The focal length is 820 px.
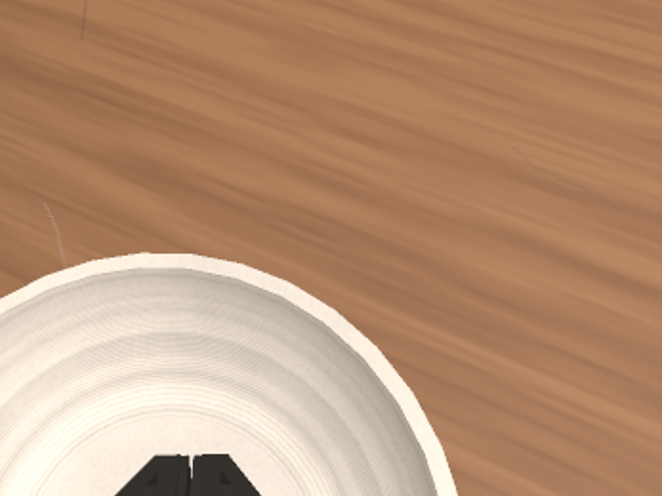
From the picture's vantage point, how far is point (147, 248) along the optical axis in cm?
18.8

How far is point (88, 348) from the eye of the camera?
16.5cm

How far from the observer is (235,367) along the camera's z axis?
16.3cm

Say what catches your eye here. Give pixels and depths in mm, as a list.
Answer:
- bowl [121,399]: 168 mm

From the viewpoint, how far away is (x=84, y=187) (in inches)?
7.72

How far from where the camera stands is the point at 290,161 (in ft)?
0.629

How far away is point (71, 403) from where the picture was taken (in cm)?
16.7

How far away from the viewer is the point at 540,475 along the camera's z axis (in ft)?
0.520

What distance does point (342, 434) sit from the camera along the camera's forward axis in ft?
0.503
